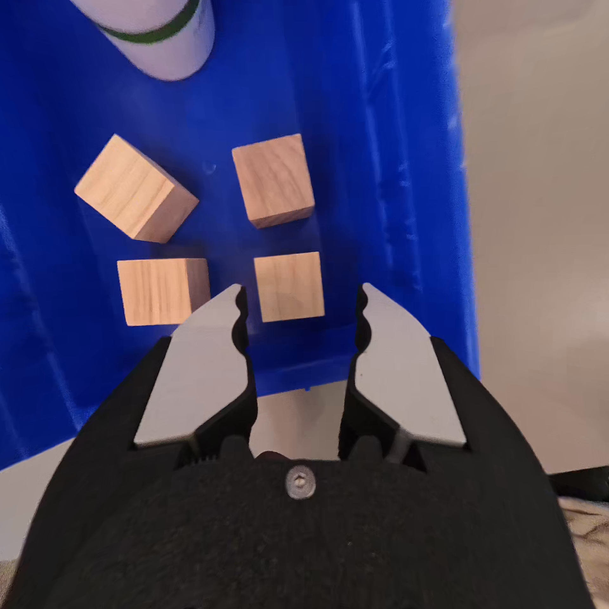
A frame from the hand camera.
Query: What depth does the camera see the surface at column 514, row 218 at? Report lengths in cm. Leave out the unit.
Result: 19.4
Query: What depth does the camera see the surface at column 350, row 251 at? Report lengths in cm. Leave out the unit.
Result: 18.9
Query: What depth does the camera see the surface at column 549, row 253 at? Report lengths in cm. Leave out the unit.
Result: 20.0
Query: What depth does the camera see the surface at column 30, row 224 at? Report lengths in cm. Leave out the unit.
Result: 14.2
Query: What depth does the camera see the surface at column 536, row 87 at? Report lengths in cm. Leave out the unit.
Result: 18.1
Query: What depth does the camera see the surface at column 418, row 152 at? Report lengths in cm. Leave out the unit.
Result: 10.3
